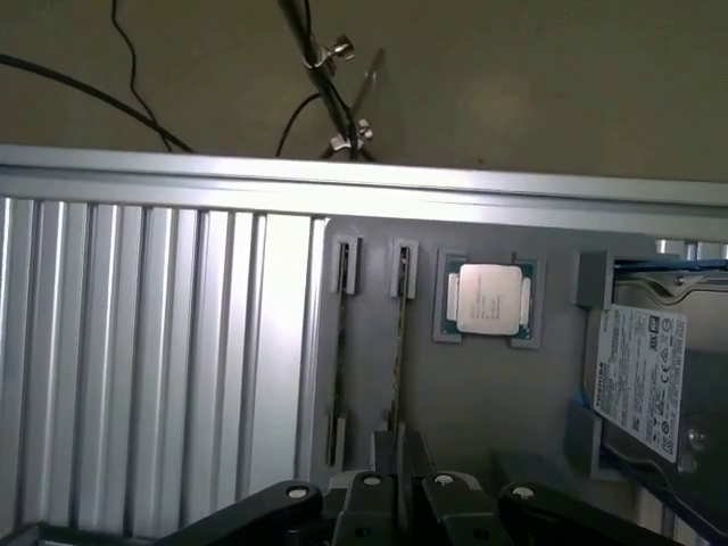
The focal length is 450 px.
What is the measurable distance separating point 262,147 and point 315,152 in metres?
0.14

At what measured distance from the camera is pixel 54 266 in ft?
1.03

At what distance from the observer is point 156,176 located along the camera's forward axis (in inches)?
12.24

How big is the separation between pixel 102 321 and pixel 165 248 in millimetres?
69

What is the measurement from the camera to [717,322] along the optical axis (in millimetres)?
164

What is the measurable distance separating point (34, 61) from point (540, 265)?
1495 millimetres

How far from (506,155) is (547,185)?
2.960ft

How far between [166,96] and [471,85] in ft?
2.61

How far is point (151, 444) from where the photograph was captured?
310 mm

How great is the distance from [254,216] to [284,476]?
0.582ft

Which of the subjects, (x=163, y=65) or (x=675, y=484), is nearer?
(x=675, y=484)

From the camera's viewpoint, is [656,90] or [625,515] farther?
[656,90]

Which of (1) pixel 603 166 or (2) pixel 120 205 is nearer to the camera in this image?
(2) pixel 120 205

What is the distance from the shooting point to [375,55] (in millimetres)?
1148

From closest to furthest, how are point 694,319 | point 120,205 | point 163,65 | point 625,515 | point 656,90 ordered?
point 694,319
point 625,515
point 120,205
point 656,90
point 163,65

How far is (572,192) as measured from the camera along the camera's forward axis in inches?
11.32

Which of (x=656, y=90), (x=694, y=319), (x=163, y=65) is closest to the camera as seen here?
(x=694, y=319)

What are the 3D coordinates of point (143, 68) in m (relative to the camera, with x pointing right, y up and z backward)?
(-0.584, 0.559, -1.181)

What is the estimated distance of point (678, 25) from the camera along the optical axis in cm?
110.2

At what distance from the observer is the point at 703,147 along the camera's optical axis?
1086 millimetres

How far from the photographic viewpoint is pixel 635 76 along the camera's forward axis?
110.6 centimetres

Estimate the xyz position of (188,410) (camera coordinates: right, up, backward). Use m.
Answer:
(-0.121, -0.091, -0.308)

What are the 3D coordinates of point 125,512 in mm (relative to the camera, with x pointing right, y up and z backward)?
(-167, -165, -311)
